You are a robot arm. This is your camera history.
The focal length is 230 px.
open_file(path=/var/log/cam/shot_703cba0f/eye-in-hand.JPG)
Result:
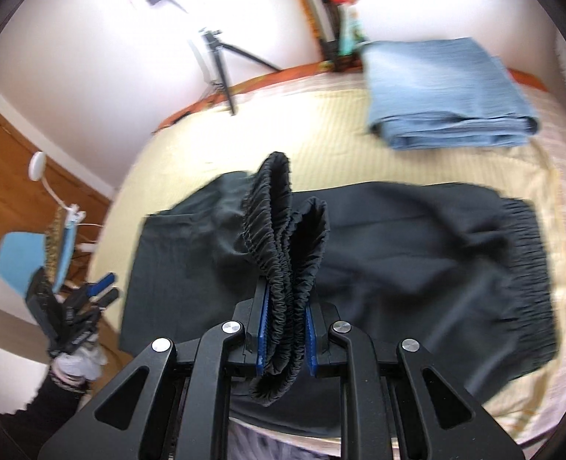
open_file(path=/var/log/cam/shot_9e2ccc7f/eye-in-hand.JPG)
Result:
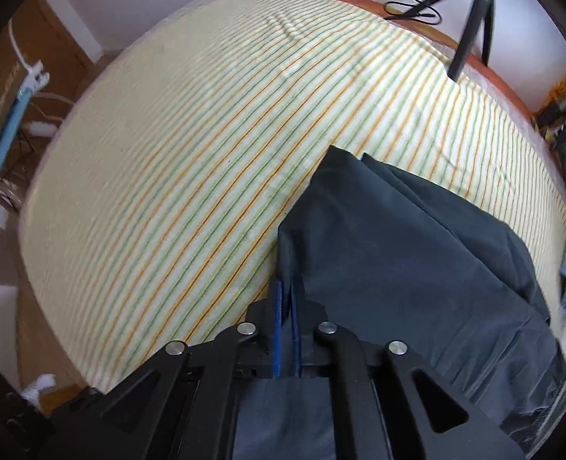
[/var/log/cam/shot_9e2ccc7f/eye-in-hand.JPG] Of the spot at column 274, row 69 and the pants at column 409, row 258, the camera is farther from the spot at column 274, row 69.
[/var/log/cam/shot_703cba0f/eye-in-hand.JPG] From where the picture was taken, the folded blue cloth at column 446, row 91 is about 7.7 inches away.
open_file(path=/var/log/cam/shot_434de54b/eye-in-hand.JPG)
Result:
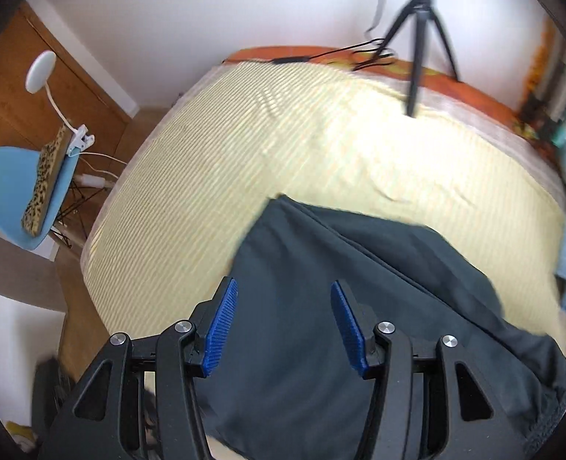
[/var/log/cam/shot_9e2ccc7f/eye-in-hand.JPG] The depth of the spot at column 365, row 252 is 5.0 inches.
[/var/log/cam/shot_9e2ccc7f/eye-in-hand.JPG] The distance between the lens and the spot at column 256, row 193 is 5.7 inches.
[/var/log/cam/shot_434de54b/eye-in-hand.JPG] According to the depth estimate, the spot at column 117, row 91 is 39.9 inches from the camera.
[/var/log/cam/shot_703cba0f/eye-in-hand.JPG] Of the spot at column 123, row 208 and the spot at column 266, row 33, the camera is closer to the spot at column 266, row 33.
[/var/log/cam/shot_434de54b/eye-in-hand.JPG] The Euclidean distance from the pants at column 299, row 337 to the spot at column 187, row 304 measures 4.8 inches.
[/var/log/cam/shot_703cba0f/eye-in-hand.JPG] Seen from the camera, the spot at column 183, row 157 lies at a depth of 17.2 inches.
